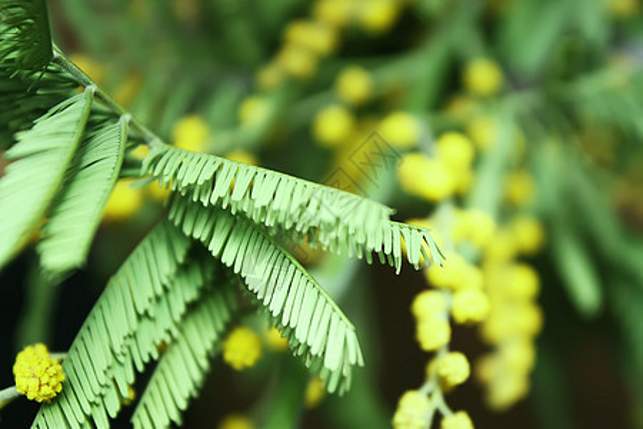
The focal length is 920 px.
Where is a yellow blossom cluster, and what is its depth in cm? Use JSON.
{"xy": [510, 313], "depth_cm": 17.9}
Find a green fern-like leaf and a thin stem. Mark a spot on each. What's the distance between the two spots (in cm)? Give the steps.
Green fern-like leaf: pixel (290, 206), depth ≈ 11.2 cm
Thin stem: pixel (100, 93), depth ≈ 11.8 cm
Difference in the image plane ≈ 2.8 cm
Depth difference = 11.8 - 11.2 = 0.6 cm
Straight-line distance = √(difference in the image plane² + depth difference²) = √(2.8² + 0.6²) = 2.9 cm
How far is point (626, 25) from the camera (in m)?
0.214
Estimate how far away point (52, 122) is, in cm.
11.2
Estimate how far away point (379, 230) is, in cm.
11.0
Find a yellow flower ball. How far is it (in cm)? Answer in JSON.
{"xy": [37, 373], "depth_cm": 11.4}
